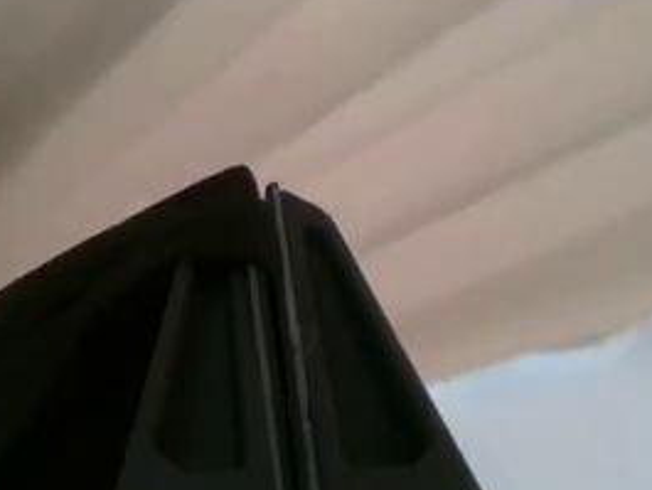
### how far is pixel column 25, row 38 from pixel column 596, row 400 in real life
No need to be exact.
~75 cm

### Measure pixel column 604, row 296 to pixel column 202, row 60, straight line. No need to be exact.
~51 cm

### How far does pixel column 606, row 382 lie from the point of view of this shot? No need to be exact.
~94 cm

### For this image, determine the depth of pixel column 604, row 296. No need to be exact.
~94 cm

